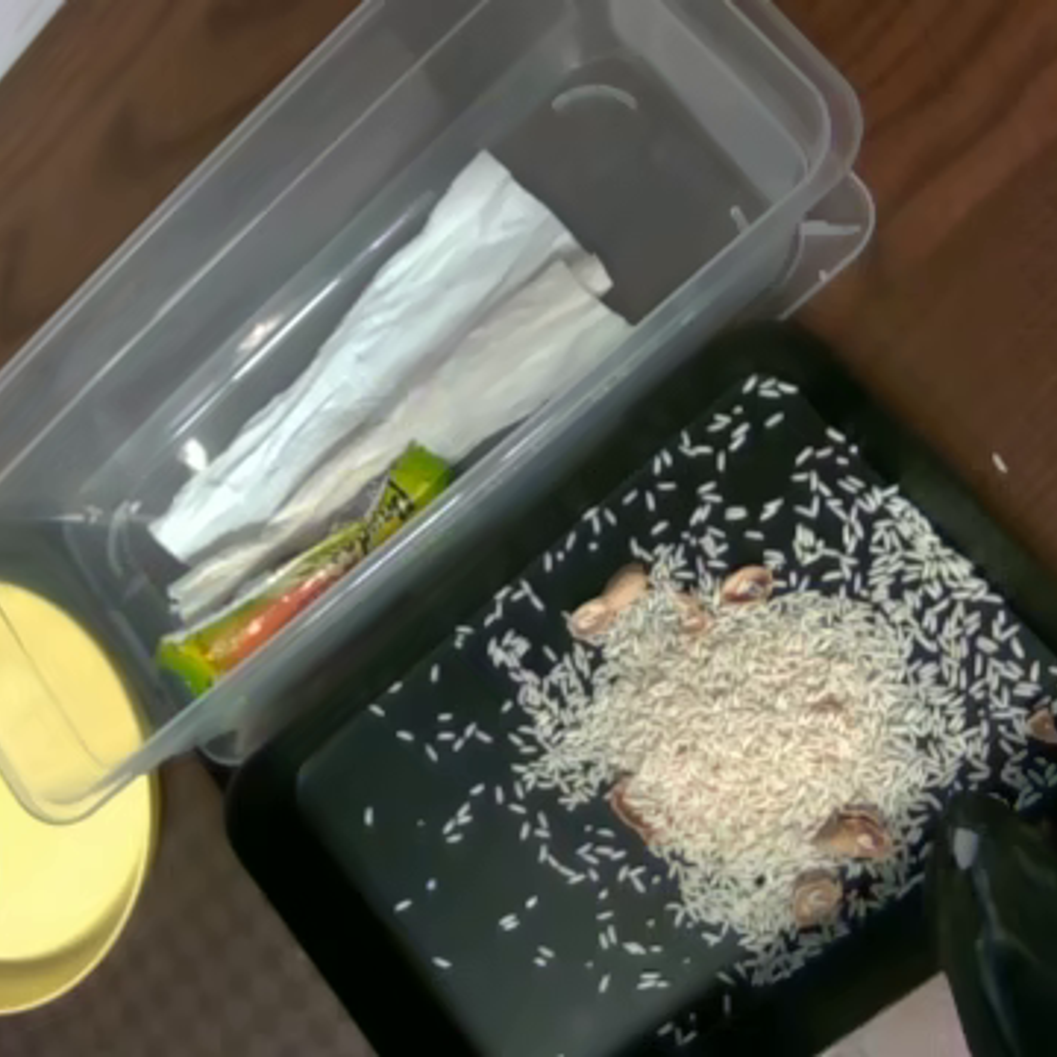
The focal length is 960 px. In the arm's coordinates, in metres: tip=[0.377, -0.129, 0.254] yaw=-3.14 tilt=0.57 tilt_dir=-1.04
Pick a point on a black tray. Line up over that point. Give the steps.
Black tray: at (491, 1008)
Spot straight below the gripper: (674, 664)
Error right in the image ≈ -0.068 m
Error up in the image ≈ -0.131 m
Image right, in the arm's axes = (cos(yaw), sin(yaw)) = (cos(-3.14), sin(-3.14)) = (-1.000, -0.002)
Image up, in the arm's axes = (-sin(yaw), cos(yaw)) = (0.002, -1.000)
Move = error right × image right + error up × image up = -0.068 × (-1.000, -0.002) + (-0.131) × (0.002, -1.000) = (0.068, 0.131) m
Target = tip + move = (0.377, -0.129) + (0.068, 0.131) = (0.445, 0.002) m
Distance to move = √(0.068² + 0.131²) = 0.148 m
Already lined up (within 0.02 m)? 0.148 ≥ 0.02, so no
